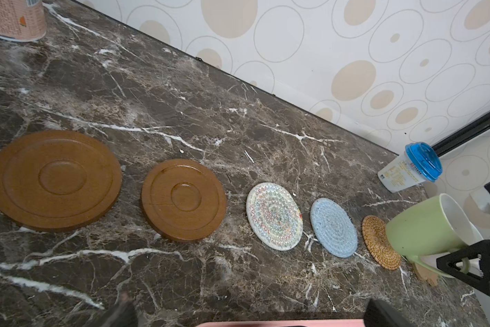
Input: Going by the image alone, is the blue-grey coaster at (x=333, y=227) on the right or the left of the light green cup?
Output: Left
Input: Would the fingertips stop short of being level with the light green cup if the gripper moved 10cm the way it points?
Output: Yes
